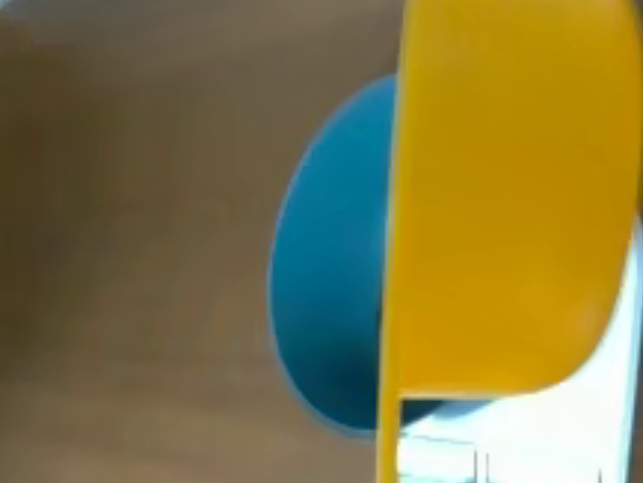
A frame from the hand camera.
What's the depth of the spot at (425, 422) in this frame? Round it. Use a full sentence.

The z-distance from the camera to the spot at (425, 422) is 20 inches.

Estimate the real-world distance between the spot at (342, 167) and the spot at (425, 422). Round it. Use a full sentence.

Measured point to point, the spot at (342, 167) and the spot at (425, 422) are 6 inches apart.

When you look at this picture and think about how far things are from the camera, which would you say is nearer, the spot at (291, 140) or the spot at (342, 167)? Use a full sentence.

Of the two, the spot at (291, 140) and the spot at (342, 167), the one nearest the camera is the spot at (342, 167).

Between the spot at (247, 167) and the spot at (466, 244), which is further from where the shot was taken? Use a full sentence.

Measured from the camera, the farther of the spot at (466, 244) and the spot at (247, 167) is the spot at (247, 167).

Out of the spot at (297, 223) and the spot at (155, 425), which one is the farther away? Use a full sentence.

Checking the spot at (297, 223) against the spot at (155, 425), the farther from the camera turns out to be the spot at (155, 425).

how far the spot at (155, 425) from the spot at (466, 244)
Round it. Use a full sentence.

The segment joining the spot at (155, 425) and the spot at (466, 244) has a length of 26 inches.

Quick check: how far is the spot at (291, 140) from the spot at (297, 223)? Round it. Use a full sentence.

As the crow flies, the spot at (291, 140) to the spot at (297, 223) is 8 inches.

